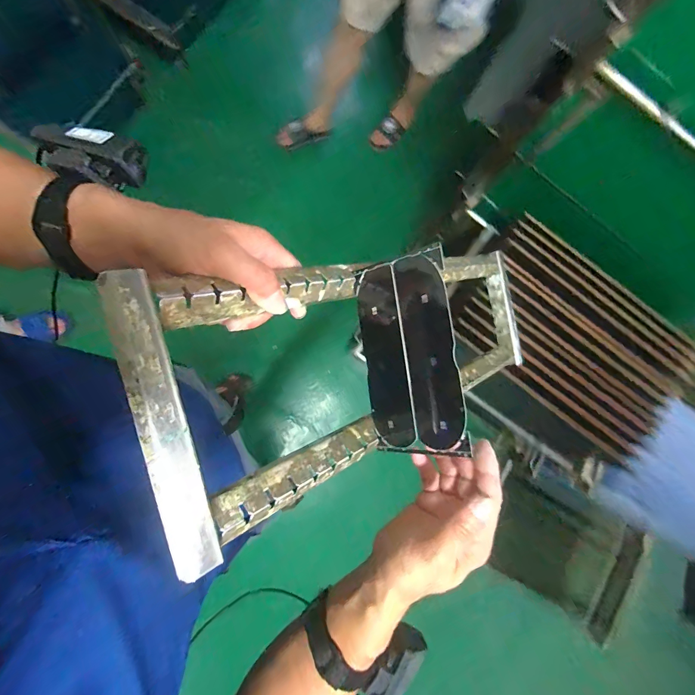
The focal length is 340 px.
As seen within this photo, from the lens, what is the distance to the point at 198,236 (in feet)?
0.79

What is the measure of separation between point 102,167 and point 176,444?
208mm

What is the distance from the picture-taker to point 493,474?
275 millimetres

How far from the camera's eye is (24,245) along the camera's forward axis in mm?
281

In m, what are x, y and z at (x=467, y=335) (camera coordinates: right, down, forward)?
(0.238, -0.024, 0.682)

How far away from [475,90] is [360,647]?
191.5 cm

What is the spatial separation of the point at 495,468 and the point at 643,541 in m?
1.65

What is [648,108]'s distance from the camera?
520mm

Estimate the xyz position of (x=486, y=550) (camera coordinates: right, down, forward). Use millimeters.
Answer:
(107, 156, 265)

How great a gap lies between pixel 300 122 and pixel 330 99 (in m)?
0.17

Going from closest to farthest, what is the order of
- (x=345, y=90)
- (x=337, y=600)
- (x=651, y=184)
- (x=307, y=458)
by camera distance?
(x=307, y=458) → (x=337, y=600) → (x=651, y=184) → (x=345, y=90)

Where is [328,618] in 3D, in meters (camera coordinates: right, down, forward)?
(-0.017, 0.237, 0.302)

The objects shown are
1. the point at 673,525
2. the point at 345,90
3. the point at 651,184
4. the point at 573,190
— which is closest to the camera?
the point at 651,184

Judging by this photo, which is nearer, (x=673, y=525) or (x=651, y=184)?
(x=651, y=184)

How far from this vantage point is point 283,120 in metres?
1.49

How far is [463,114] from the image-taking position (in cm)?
160.3

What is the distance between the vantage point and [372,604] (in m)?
0.27

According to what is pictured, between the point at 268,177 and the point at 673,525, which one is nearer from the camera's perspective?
the point at 673,525

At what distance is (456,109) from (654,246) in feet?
3.78

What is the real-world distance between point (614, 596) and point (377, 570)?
5.266ft

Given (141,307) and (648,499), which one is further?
(648,499)

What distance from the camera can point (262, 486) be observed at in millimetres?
240

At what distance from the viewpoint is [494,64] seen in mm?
1395
